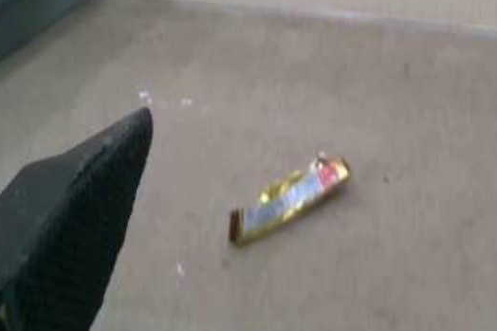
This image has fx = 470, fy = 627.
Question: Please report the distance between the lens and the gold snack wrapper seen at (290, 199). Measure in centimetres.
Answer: 67.5 centimetres

